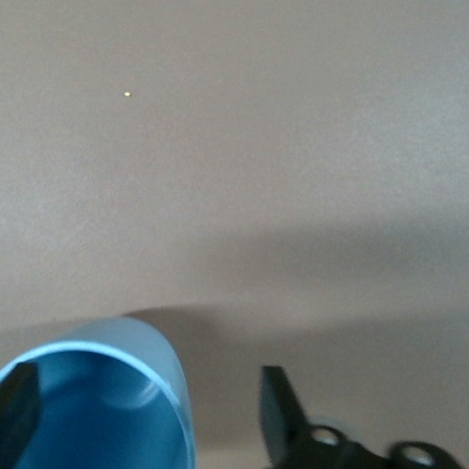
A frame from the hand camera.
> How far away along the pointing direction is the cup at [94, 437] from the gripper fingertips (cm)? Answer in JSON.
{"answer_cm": 5.5}
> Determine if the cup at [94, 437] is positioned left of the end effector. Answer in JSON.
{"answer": true}
